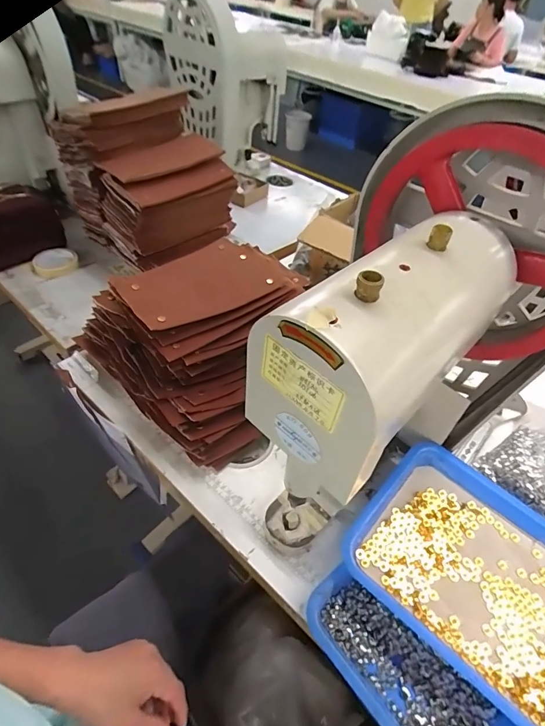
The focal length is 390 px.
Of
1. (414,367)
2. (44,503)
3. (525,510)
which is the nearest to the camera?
(414,367)

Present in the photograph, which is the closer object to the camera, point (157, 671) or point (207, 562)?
point (157, 671)

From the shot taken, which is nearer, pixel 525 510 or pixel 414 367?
pixel 414 367

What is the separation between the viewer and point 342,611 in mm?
451

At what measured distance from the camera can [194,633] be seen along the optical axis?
2.194 ft

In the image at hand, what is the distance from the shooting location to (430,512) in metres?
0.509

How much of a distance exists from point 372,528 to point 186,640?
1.365 feet

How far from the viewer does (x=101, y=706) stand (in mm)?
398

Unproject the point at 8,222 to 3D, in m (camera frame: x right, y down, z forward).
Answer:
(-0.497, -0.265, 0.738)

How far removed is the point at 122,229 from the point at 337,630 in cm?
73.8

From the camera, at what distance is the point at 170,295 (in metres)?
0.595

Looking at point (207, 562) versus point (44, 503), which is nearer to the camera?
point (207, 562)

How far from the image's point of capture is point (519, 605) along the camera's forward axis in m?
0.444

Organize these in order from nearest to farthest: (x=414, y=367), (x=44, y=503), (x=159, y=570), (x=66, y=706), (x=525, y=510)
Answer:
(x=414, y=367)
(x=66, y=706)
(x=525, y=510)
(x=159, y=570)
(x=44, y=503)

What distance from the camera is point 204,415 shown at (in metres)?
0.561

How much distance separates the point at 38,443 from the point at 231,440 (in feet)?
3.543

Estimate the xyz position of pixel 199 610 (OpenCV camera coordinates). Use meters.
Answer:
(-0.123, 0.421, 0.662)

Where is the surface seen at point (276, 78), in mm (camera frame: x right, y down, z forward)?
(13, -807, 1090)

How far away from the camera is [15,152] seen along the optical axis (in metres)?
0.843

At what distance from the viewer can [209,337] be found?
575 millimetres

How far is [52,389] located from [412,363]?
56.79 inches

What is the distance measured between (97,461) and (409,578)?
3.778 ft

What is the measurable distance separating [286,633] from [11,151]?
118.2 centimetres
